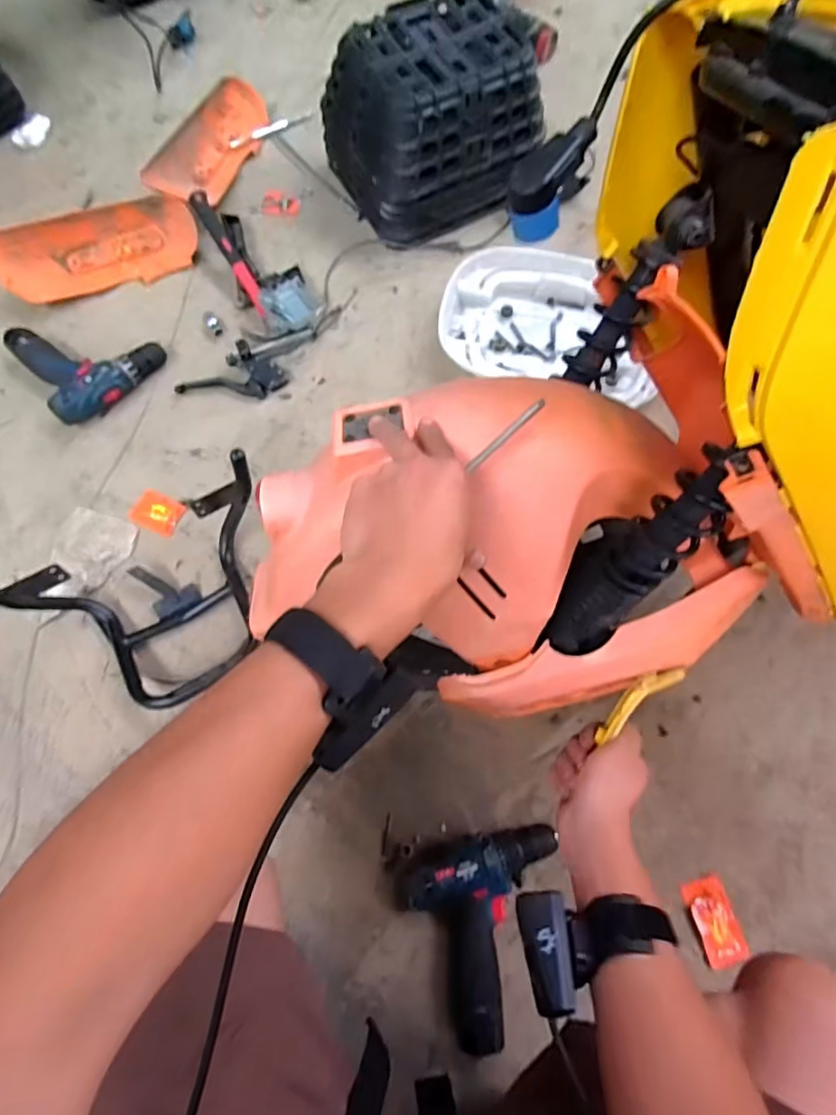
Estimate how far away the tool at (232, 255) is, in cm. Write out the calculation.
Opposite edges: (190, 193), (265, 316)
True size parallel to the image plane ≈ 23.5 cm
Size in the image = √((265 − 190)² + (316 − 193)²) = 144 px
Focal length ≈ 560 px
Depth = focal length × true size ÷ size in the image = 560 × 23.5 ÷ 144 = 91.4 cm
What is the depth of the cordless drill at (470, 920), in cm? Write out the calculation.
Opposite edges: (477, 832), (477, 1058)
True size parallel to the image plane ≈ 25.2 cm
Size in the image = 1058 − 832 = 226 px
Depth = focal length × true size ÷ size in the image = 560 × 25.2 ÷ 226 = 62.4 cm
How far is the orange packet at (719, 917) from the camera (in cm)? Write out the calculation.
Opposite edges: (697, 879), (732, 968)
True size parallel to the image plane ≈ 11.2 cm
Size in the image = √((732 − 697)² + (968 − 879)²) = 96 px
Depth = focal length × true size ÷ size in the image = 560 × 11.2 ÷ 96 = 65.3 cm
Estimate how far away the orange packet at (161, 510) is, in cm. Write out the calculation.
Opposite edges: (134, 503), (178, 523)
True size parallel to the image plane ≈ 7.1 cm
Size in the image = √((178 − 134)² + (523 − 503)²) = 48 px
Depth = focal length × true size ÷ size in the image = 560 × 7.1 ÷ 48 = 82.8 cm
